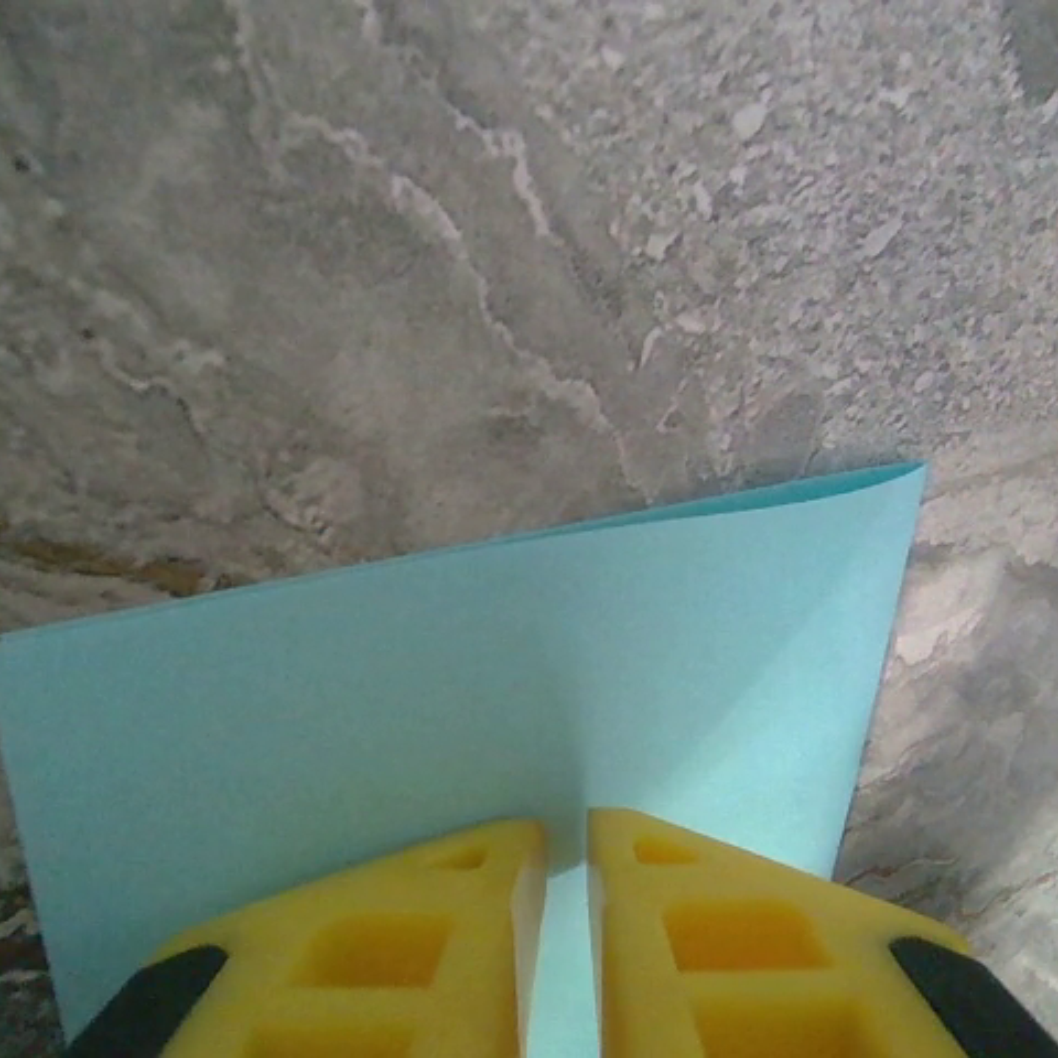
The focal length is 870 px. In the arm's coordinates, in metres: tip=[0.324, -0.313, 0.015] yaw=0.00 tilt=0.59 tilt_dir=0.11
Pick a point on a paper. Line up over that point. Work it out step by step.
Paper: pixel (463, 686)
Spot straight below the gripper: (549, 855)
Error right in the image ≈ -0.009 m
Error up in the image ≈ 0.025 m
Image right, in the arm's axes = (cos(yaw), sin(yaw)) = (cos(0.00), sin(0.00)) = (1.000, 0.000)
Image up, in the arm's axes = (-sin(yaw), cos(yaw)) = (0.000, 1.000)
Move = error right * image right + error up * image up = -0.009 * (1.000, 0.000) + 0.025 * (0.000, 1.000) = (-0.009, 0.025) m
Target = tip + move = (0.324, -0.313) + (-0.009, 0.025) = (0.315, -0.288) m
Distance to move = sqrt((-0.009)^2 + 0.025^2) = 0.027 m
Lined up before moving (within 0.02 m)? 0.027 >= 0.02, so no
